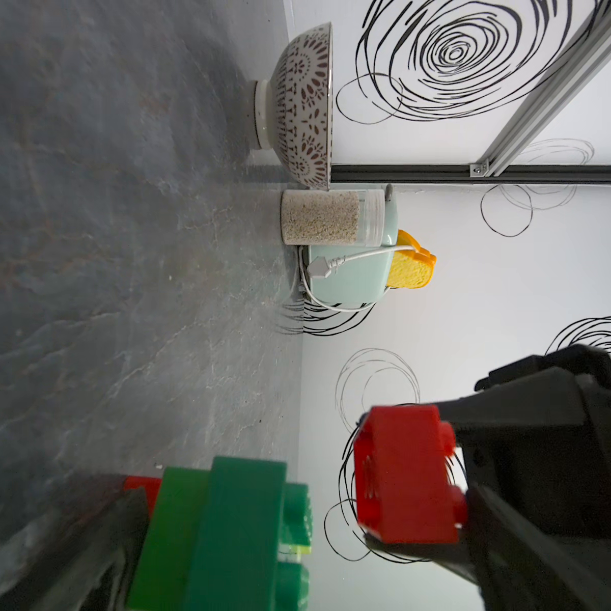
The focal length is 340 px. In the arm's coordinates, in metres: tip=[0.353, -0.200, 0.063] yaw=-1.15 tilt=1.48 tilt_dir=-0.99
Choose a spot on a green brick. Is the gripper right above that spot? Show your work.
Green brick: at (158, 590)
Going straight down, the gripper lands at: (302, 502)
Gap right in the picture ≈ -0.025 m
Gap up in the picture ≈ 0.000 m
Picture right, in the arm's axes = (cos(yaw), sin(yaw)) = (cos(-1.15), sin(-1.15)) = (0.408, -0.913)
Picture up, in the arm's axes = (-sin(yaw), cos(yaw)) = (0.913, 0.408)
Move = gap right × picture right + gap up × picture up = -0.025 × (0.408, -0.913) + 0.000 × (0.913, 0.408) = (-0.010, 0.023) m
Target = tip + move = (0.353, -0.200) + (-0.010, 0.023) = (0.343, -0.177) m
Length of the move = √((-0.010)² + 0.023²) = 0.025 m
Lined up (within 0.02 m)? 0.025 ≥ 0.02, so no
